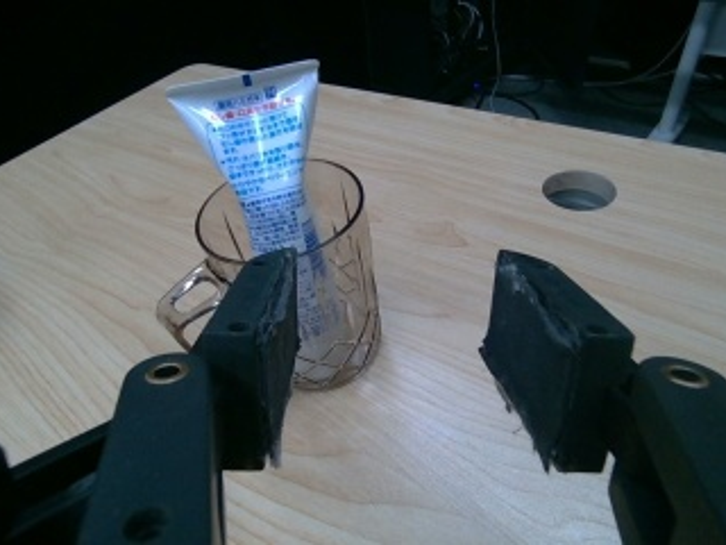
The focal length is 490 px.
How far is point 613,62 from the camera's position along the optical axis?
6.193ft

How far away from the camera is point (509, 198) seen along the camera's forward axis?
0.364 m

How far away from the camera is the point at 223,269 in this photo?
0.682ft

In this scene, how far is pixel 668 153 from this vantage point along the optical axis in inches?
14.83

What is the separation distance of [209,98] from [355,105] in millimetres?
337

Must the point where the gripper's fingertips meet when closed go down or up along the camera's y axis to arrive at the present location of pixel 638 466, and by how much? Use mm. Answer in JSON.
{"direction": "down", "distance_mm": 21}

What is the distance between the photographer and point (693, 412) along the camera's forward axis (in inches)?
2.39

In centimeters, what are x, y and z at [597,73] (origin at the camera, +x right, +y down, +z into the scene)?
(88.4, -74.8, 185.8)

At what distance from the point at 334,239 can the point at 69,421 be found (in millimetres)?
199

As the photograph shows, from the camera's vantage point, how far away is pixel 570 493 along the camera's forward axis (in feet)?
0.696

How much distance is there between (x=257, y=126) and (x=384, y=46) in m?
1.354

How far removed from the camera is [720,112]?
1.597m

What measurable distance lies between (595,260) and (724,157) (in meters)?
0.153

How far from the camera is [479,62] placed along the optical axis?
184.4 cm

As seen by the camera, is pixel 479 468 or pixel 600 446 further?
pixel 479 468

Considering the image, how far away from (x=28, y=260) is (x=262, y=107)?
31.0 centimetres

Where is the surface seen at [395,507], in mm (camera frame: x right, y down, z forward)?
(15, 104, 218)

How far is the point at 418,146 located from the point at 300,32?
1029 millimetres

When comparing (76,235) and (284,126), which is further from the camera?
(76,235)

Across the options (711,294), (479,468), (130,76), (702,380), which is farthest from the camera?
(130,76)

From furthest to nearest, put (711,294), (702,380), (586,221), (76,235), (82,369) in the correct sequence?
1. (76,235)
2. (586,221)
3. (82,369)
4. (711,294)
5. (702,380)

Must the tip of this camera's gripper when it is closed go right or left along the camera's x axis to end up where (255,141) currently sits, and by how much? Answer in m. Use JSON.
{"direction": "left", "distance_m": 0.051}

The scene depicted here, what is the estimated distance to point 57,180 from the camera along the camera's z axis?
48.7cm

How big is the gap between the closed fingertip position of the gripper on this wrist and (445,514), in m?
0.143

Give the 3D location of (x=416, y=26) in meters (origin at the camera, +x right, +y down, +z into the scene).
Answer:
(0.159, -0.737, 1.472)

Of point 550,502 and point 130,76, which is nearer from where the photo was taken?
point 550,502

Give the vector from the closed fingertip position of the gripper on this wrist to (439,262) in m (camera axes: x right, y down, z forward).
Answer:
(0.043, -0.013, 0.213)
